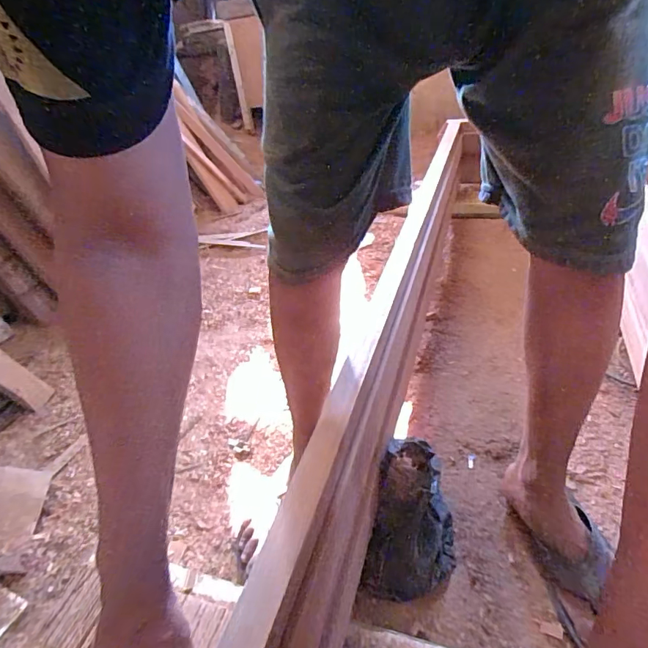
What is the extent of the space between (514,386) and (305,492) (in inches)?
24.56

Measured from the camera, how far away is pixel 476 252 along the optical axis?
146.7 centimetres

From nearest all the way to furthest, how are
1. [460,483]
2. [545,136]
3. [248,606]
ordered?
[248,606]
[545,136]
[460,483]

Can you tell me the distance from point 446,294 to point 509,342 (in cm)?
25.9

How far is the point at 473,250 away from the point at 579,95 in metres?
1.10

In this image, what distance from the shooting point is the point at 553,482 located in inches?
23.72

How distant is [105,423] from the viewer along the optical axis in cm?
31.7

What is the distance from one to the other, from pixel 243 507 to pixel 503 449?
0.46 metres

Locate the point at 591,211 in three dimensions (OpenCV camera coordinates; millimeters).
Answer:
(251, -106, 422)

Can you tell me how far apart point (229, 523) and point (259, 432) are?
0.19 m

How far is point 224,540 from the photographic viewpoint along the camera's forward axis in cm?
76.2

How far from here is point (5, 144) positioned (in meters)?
1.29

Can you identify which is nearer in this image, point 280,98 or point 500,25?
point 500,25

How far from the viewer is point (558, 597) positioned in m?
0.61

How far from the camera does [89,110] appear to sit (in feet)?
0.74

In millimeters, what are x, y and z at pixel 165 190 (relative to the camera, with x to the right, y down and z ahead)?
(-95, -80, 275)

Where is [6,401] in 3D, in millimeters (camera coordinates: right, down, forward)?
(-724, 175, 1088)

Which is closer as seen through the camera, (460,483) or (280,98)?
(280,98)

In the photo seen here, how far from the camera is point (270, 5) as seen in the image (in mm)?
455

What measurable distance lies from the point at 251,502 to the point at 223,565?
0.10 metres

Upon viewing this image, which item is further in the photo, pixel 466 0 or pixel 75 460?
pixel 75 460

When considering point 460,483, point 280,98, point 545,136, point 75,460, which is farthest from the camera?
point 75,460

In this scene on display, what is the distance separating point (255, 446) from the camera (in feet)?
2.99
